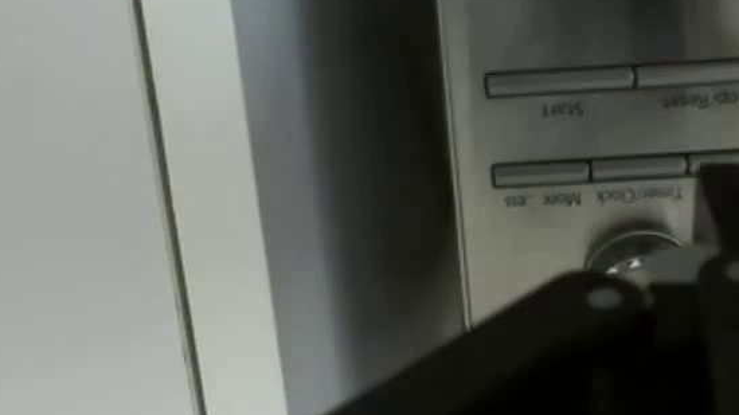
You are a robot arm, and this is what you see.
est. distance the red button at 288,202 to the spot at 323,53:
not in frame
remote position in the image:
not found
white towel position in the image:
no white towel in view
